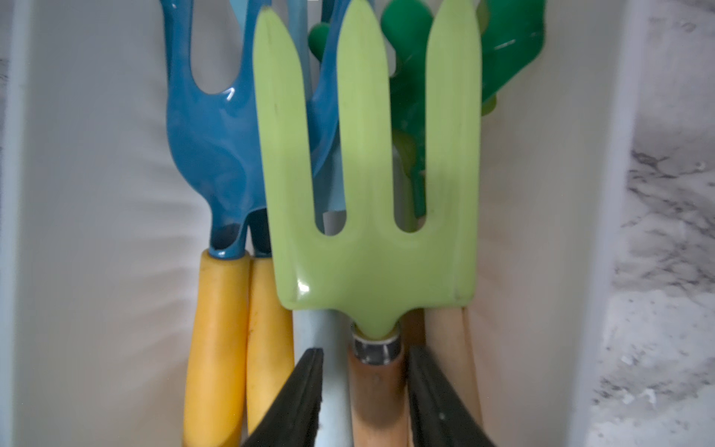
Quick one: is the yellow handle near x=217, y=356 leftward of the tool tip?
yes
